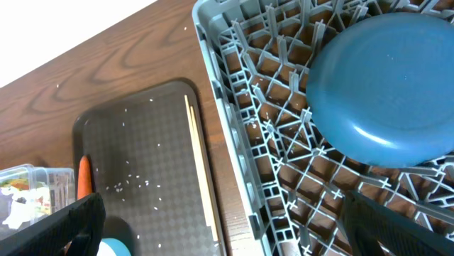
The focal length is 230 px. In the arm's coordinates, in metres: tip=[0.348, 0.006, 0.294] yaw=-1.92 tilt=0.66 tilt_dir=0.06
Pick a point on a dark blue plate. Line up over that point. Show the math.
Dark blue plate: pixel (380, 82)
Going straight down, the gripper lands at: (278, 178)
Error right in the image ~ 0.125 m
Error up in the image ~ 0.114 m
Image right, in the arm's axes = (cos(yaw), sin(yaw)) = (cos(-1.92), sin(-1.92)) = (-0.342, -0.940)
Image up, in the arm's axes = (-sin(yaw), cos(yaw)) = (0.940, -0.342)
Move = error right * image right + error up * image up = 0.125 * (-0.342, -0.940) + 0.114 * (0.940, -0.342) = (0.064, -0.156) m
Target = tip + move = (0.348, 0.006) + (0.064, -0.156) = (0.412, -0.150) m
Length of the move = sqrt(0.064**2 + (-0.156)**2) = 0.169 m
Lined up to begin with (within 0.02 m)? 0.169 >= 0.02, so no
